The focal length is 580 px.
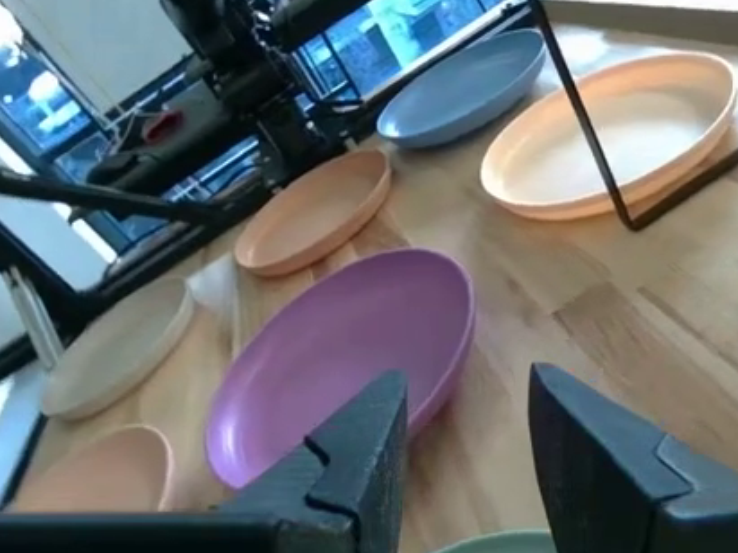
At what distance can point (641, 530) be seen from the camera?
60mm

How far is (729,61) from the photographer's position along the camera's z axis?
1.387 feet

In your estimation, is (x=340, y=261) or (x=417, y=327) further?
(x=340, y=261)

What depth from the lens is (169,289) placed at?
0.677m

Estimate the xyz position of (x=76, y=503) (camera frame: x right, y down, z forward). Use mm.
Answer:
(-218, 170, 445)

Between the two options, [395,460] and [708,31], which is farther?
[708,31]

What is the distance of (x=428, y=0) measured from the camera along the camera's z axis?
3.199 metres

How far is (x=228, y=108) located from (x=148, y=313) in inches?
10.05

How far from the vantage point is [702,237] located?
1.007 feet

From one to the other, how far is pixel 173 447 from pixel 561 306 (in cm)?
30.2

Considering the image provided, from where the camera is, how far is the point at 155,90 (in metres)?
3.226

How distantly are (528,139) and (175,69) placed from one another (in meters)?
3.082

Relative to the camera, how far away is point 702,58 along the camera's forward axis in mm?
407

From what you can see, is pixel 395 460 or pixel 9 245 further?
pixel 9 245

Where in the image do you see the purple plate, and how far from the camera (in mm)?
[349, 354], 403 mm

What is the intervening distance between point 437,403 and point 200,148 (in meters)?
0.882

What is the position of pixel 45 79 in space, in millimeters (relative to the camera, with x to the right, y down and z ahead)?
(-1759, -1074, 3323)

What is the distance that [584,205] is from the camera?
0.364 metres
